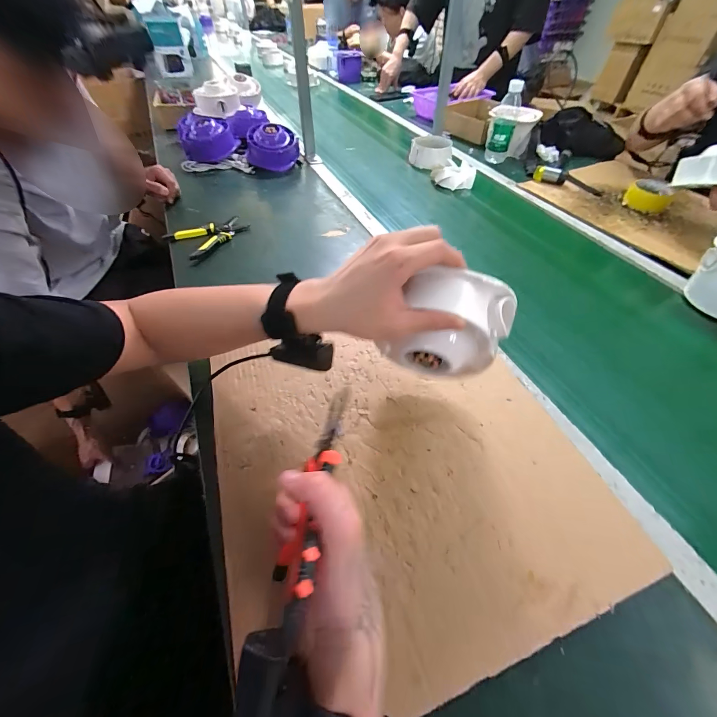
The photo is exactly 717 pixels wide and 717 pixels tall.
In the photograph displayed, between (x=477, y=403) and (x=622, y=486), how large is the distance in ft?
0.568

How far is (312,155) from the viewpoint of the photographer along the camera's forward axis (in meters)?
0.957

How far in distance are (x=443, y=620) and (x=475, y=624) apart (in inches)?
1.09

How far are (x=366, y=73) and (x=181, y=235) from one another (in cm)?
157.8

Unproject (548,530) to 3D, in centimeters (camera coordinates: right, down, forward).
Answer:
(18.7, 17.0, 31.6)

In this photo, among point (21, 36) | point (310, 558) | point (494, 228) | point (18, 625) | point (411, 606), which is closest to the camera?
point (310, 558)

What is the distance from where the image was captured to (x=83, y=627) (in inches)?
17.72

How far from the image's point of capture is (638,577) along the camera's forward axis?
29.3 cm

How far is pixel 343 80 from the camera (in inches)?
64.48

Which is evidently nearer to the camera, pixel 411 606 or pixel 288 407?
pixel 411 606

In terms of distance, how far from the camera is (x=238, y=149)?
91.7 cm

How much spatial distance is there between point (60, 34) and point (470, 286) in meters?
0.568

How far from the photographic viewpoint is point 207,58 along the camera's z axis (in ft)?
6.139

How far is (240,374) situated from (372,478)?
230mm

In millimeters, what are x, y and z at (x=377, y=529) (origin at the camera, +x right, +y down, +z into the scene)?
(19, 172, 323)

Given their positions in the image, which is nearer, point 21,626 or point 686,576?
point 686,576

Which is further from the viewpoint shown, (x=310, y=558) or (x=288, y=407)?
(x=288, y=407)

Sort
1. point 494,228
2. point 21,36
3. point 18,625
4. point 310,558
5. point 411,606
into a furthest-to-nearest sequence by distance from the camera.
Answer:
point 494,228
point 18,625
point 21,36
point 411,606
point 310,558

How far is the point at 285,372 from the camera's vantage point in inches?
17.54

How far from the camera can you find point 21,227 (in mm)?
563

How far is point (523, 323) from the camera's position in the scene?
0.540 m

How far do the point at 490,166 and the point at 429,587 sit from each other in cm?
108.0

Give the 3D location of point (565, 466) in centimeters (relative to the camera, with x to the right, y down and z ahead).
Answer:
(23.2, 12.1, 35.8)
